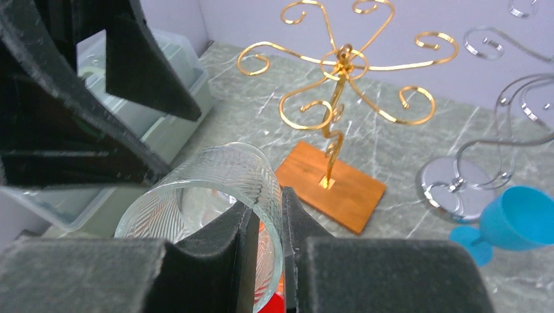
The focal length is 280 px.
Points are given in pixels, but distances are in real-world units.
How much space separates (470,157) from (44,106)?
0.721m

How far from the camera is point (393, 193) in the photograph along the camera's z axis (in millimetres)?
590

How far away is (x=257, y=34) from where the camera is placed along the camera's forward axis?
0.832 metres

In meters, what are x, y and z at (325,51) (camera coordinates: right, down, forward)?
(0.117, -0.283, 0.775)

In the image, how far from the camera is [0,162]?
0.131 m

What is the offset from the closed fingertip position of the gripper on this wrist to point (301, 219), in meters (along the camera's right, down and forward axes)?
(0.012, 0.003, -0.054)

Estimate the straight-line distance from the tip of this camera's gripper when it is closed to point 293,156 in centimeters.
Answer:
48.4

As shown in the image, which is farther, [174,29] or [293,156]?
[174,29]

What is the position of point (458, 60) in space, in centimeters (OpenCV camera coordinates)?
(39.9, -21.4, 63.6)

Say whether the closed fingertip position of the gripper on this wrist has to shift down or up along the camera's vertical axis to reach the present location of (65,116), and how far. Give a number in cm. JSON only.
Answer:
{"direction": "up", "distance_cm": 3.8}

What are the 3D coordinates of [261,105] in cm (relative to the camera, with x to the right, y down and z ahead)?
(-5.4, -13.2, 74.8)

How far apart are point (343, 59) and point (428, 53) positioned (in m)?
0.435

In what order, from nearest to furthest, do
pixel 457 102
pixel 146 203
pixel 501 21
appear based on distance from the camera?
1. pixel 146 203
2. pixel 501 21
3. pixel 457 102

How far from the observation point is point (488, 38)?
1.881 feet

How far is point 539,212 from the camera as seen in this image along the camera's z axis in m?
0.412

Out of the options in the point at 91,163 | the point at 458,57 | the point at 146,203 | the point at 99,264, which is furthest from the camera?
the point at 458,57

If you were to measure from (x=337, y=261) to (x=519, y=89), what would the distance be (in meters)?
0.805

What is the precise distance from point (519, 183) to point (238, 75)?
2.369 ft

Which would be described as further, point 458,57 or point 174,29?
point 174,29

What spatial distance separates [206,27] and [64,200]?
658mm

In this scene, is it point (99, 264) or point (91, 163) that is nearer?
point (99, 264)

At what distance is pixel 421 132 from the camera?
0.666 metres

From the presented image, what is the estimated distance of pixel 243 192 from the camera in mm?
115

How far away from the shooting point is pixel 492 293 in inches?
18.85

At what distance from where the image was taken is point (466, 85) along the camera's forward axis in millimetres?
671

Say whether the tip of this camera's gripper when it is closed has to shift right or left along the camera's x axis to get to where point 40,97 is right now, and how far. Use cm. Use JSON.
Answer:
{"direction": "left", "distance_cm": 10.6}

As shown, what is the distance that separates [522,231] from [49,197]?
74.5 centimetres
